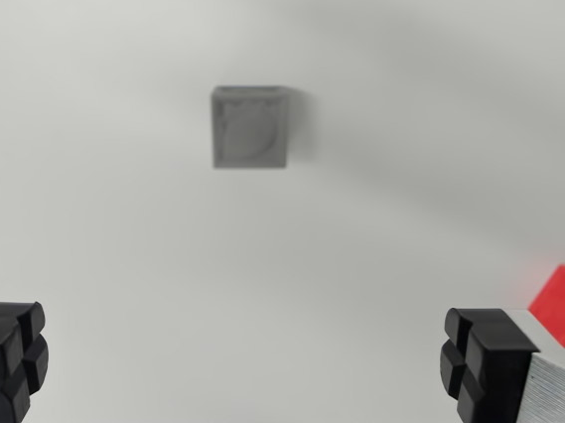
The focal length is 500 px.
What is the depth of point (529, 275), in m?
0.445
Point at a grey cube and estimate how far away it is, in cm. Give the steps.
Pixel: (248, 114)
Edge pixels: (212, 127), (286, 127)
Size in the image = 286 − 212 = 74 px
Actual size ≈ 5.2 cm
Depth = focal length × actual size / size in the image = 500 × 5.2 / 74 = 35.1 cm
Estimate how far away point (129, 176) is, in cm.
42.2
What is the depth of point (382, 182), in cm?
42.1
